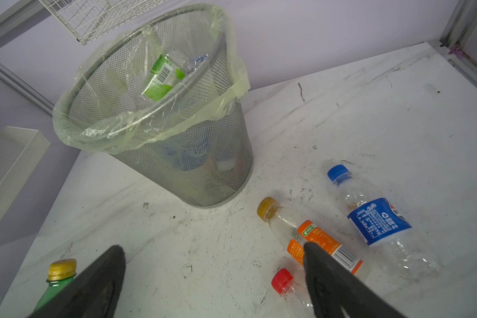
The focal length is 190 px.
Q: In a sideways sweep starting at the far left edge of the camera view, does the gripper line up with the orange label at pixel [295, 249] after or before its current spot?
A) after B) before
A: A
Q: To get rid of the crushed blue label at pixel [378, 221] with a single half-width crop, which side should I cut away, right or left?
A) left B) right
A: B
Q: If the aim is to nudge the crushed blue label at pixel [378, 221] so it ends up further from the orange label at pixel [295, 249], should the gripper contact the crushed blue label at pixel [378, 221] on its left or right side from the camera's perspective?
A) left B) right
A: A
